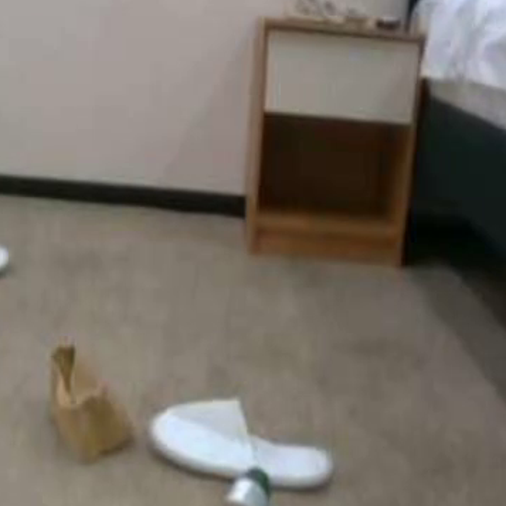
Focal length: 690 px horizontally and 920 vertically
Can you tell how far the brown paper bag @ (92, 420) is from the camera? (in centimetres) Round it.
95 centimetres.
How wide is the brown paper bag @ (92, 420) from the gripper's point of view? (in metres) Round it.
0.08 metres.
